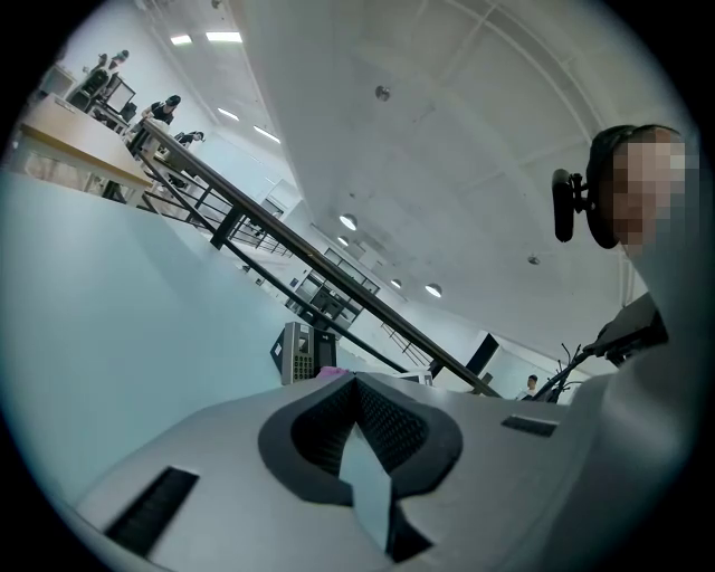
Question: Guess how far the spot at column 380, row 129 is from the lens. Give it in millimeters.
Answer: 2393 millimeters

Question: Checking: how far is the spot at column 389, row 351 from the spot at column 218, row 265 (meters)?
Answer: 6.440 meters

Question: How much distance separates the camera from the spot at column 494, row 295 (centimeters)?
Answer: 354.3 centimeters

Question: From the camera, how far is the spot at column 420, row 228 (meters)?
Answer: 3.955 meters

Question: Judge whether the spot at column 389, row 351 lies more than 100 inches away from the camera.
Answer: yes

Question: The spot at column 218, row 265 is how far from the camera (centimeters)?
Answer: 50.3 centimeters

